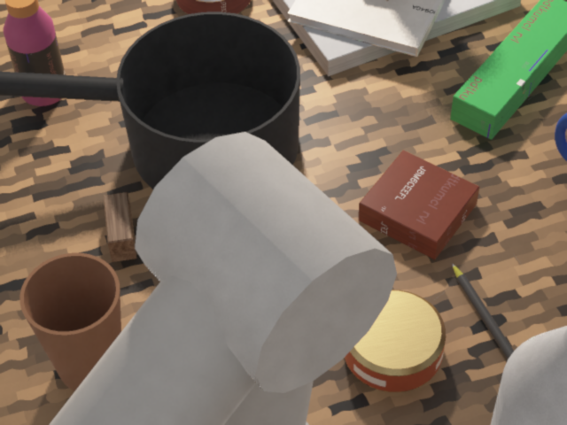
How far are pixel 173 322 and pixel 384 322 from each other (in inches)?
17.02

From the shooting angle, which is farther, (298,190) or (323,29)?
(323,29)

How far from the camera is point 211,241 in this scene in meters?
0.560

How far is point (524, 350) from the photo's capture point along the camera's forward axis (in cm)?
70.9

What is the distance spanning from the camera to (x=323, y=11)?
1.218 meters

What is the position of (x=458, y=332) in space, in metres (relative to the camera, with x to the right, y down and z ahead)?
(0.151, 0.104, 1.010)

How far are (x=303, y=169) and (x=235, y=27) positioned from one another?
0.154m

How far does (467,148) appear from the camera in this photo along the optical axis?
1.142 meters

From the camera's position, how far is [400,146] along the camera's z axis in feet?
3.758

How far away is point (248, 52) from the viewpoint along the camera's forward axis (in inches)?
45.62

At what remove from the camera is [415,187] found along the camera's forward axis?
1.077 m

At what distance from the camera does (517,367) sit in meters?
0.703

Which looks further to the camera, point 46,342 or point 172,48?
point 172,48

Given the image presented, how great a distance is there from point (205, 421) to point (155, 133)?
497mm

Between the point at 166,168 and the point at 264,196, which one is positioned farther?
the point at 166,168

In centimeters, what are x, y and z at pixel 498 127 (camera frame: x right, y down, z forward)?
(21.0, -8.4, 114.6)

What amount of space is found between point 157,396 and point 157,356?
0.063ft
